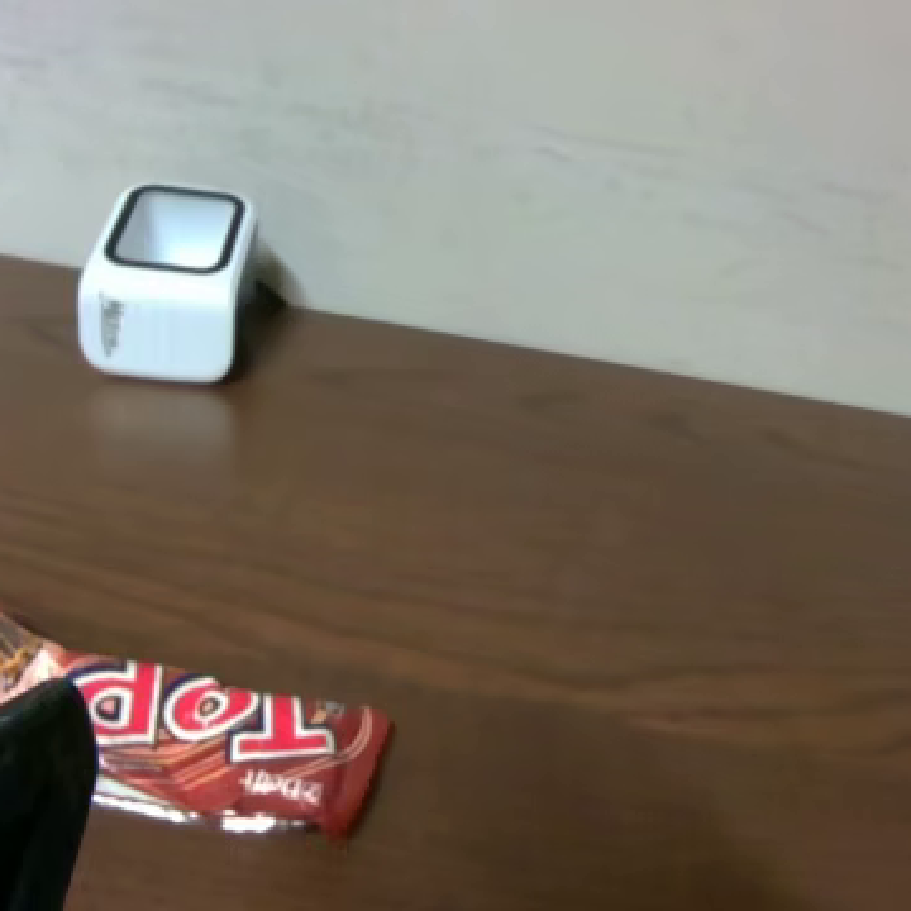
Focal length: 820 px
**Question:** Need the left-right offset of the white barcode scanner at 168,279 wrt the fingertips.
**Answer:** Left by 18.8 cm

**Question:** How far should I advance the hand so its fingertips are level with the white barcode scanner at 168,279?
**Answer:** ~38.2 cm

